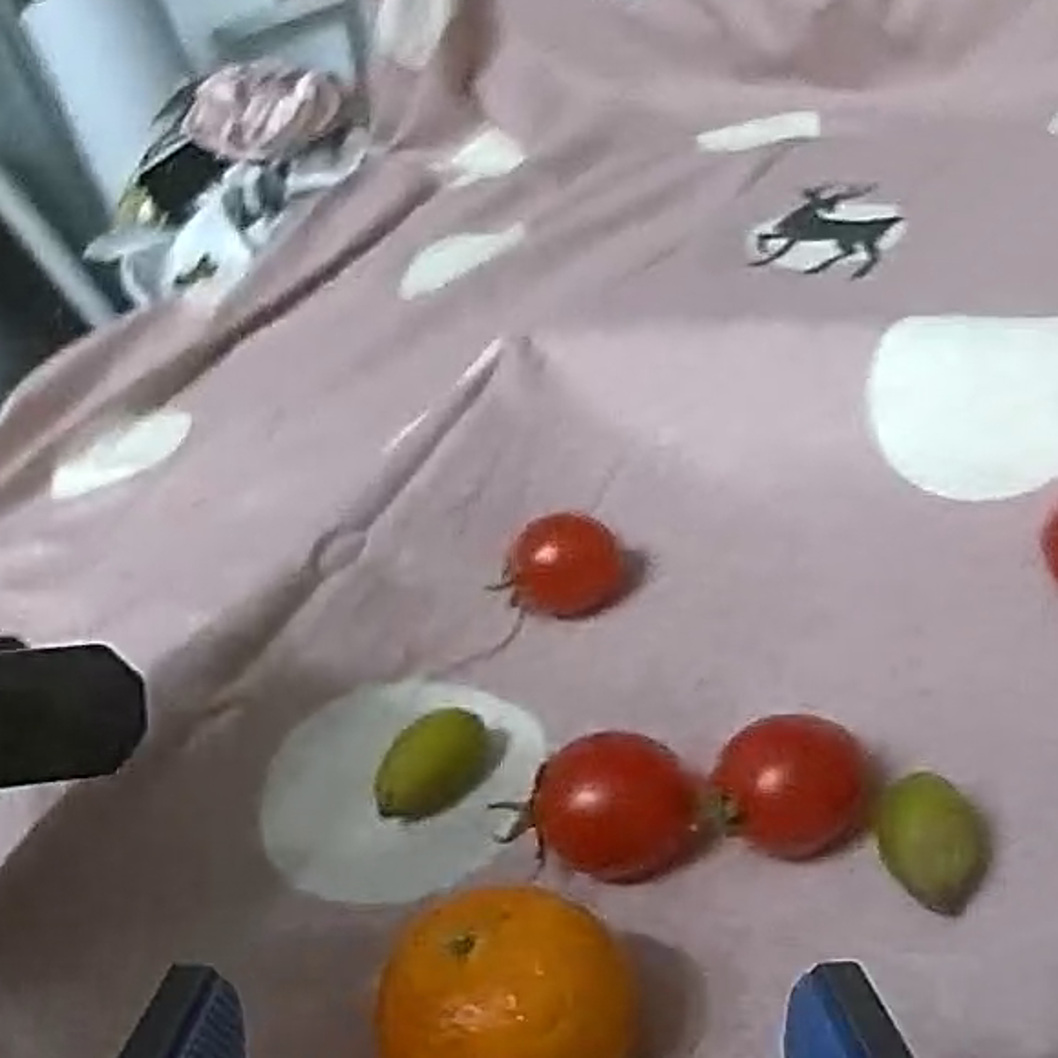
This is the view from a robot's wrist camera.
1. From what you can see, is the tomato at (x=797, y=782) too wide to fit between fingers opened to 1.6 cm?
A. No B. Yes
B.
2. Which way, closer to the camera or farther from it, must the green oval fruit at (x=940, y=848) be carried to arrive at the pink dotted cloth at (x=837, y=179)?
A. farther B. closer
A.
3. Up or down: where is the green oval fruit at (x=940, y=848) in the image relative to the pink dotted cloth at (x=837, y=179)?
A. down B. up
A.
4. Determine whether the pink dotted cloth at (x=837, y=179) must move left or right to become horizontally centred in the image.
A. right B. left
B.
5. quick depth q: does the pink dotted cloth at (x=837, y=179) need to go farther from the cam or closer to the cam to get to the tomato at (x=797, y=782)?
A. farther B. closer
B.
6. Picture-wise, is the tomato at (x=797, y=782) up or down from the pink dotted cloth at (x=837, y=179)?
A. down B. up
A.
